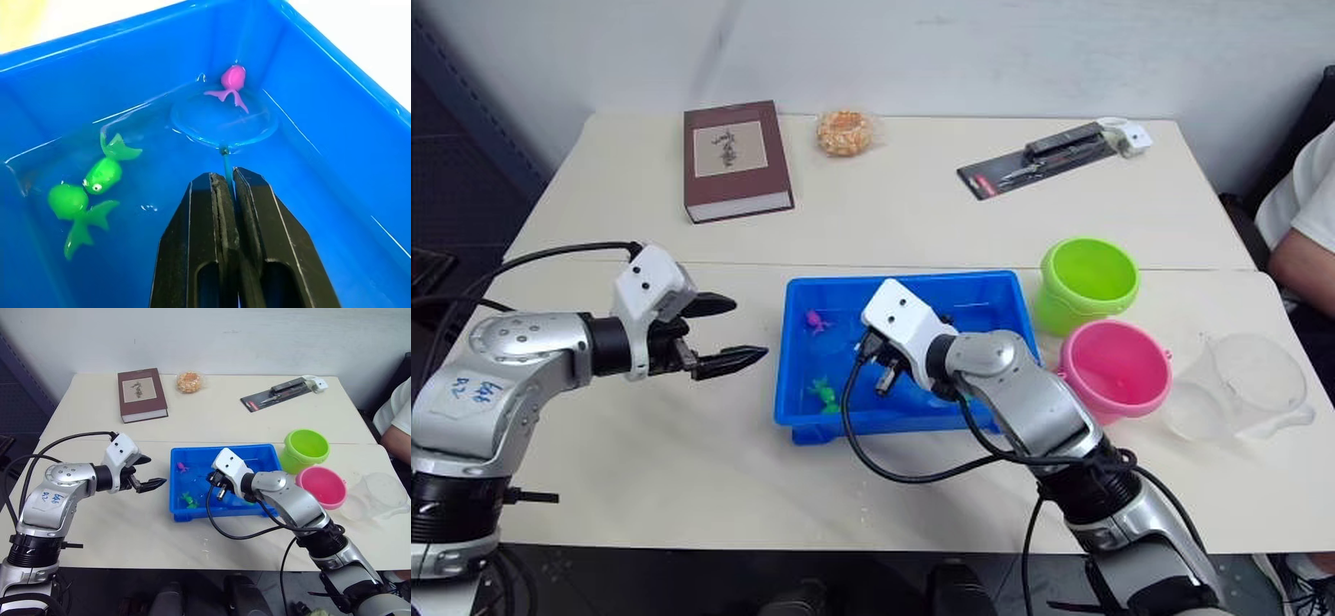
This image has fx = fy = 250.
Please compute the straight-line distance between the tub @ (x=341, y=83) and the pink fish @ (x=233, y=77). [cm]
7.3

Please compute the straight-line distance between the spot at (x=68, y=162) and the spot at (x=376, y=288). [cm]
19.9

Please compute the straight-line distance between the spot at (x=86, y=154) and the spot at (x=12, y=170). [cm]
4.1

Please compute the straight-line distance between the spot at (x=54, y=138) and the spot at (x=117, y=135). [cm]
3.7

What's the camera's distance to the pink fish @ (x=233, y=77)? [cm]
18.2

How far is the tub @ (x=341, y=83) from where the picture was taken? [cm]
13.9

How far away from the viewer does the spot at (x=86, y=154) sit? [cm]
15.6

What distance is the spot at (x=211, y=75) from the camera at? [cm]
18.8

